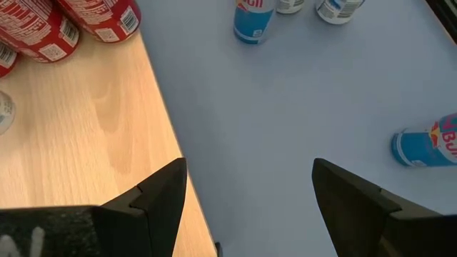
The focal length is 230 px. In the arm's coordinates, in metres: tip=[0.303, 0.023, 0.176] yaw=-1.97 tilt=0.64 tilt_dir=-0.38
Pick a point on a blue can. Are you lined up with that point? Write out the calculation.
Blue can: at (424, 143)
Where the gripper would land, going straight down: (242, 184)
Gap right in the picture ≈ 0.196 m
Gap up in the picture ≈ 0.040 m
Picture right, in the arm's axes = (cos(yaw), sin(yaw)) = (cos(-1.97), sin(-1.97)) = (-0.389, -0.921)
Picture up, in the arm's axes = (-sin(yaw), cos(yaw)) = (0.921, -0.389)
Move = gap right × picture right + gap up × picture up = 0.196 × (-0.389, -0.921) + 0.040 × (0.921, -0.389) = (-0.039, -0.196) m
Target = tip + move = (0.303, 0.023) + (-0.039, -0.196) = (0.264, -0.173) m
Distance to move = √((-0.039)² + (-0.196)²) = 0.200 m
Lined up (within 0.02 m)? 0.200 ≥ 0.02, so no
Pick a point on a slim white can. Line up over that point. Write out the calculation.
Slim white can: at (333, 13)
Where the gripper would land, going straight down: (242, 184)
Gap right in the picture ≈ 0.127 m
Gap up in the picture ≈ 0.226 m
Picture right, in the arm's axes = (cos(yaw), sin(yaw)) = (cos(-1.97), sin(-1.97)) = (-0.389, -0.921)
Picture up, in the arm's axes = (-sin(yaw), cos(yaw)) = (0.921, -0.389)
Move = gap right × picture right + gap up × picture up = 0.127 × (-0.389, -0.921) + 0.226 × (0.921, -0.389) = (0.159, -0.205) m
Target = tip + move = (0.303, 0.023) + (0.159, -0.205) = (0.462, -0.182) m
Distance to move = √(0.159² + (-0.205)²) = 0.259 m
Lined up already (within 0.02 m)? 0.259 ≥ 0.02, so no
